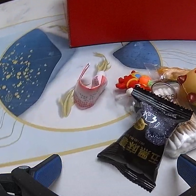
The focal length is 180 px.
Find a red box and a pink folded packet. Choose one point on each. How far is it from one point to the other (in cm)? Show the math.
Red box: at (141, 13), depth ≈ 22.9 cm
Pink folded packet: at (90, 92), depth ≈ 17.6 cm
Offset across the image ≈ 13.6 cm
Depth offset = 22.9 - 17.6 = 5.3 cm
Total distance = √(offset across the image² + depth offset²) = √(13.6² + 5.3²) = 14.6 cm
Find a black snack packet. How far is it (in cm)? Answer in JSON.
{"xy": [143, 140], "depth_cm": 13.9}
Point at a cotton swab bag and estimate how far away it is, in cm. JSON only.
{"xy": [186, 140], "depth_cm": 15.7}
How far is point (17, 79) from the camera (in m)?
0.206
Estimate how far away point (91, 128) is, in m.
0.178
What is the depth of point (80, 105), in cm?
19.2
